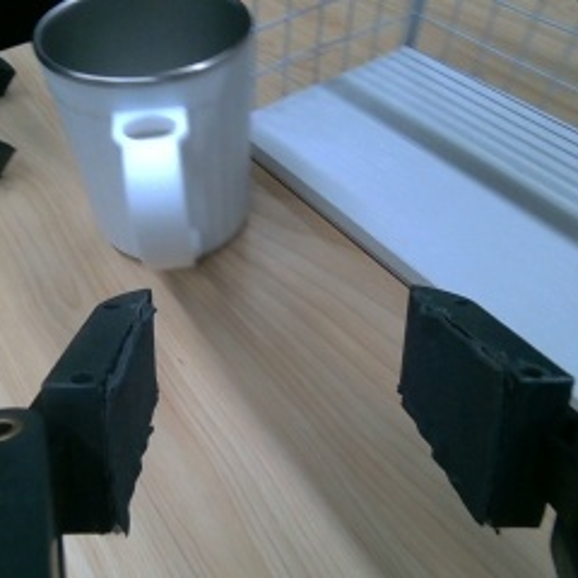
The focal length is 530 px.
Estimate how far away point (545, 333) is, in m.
0.210
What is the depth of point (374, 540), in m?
0.181
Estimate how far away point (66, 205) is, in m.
0.291
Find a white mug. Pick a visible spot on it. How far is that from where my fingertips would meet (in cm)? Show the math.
Where the fingertips would meet: pixel (276, 319), depth ≈ 11.2 cm
White mug: pixel (145, 59), depth ≈ 23.9 cm
Ahead = object depth − fingertip depth = 23.9 − 11.2 = 12.7 cm
Right of the fingertips ≈ -5.0 cm
Down from the fingertips ≈ -11.2 cm
Distance = √(ahead² + right² + down²) = √(12.7² + (-5.0)² + (-11.2)²) = 17.7 cm
